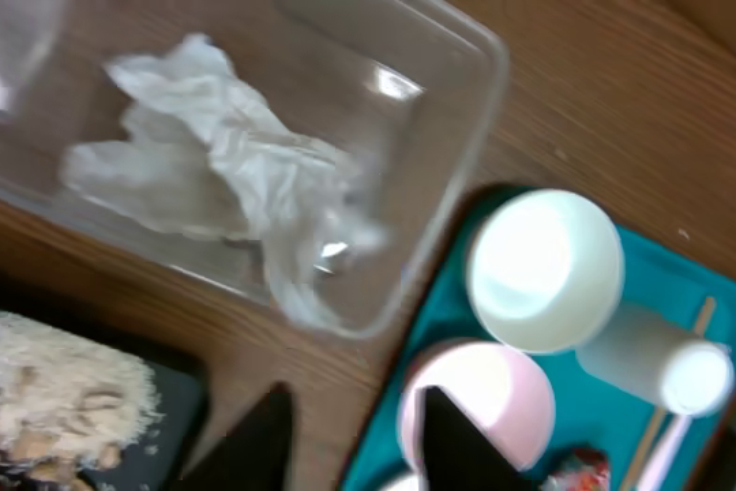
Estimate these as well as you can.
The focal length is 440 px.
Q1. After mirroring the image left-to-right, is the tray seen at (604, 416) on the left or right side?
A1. Left

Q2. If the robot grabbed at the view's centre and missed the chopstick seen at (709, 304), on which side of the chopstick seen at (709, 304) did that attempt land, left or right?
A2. Left

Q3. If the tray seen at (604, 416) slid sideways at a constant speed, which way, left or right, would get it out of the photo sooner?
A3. Right

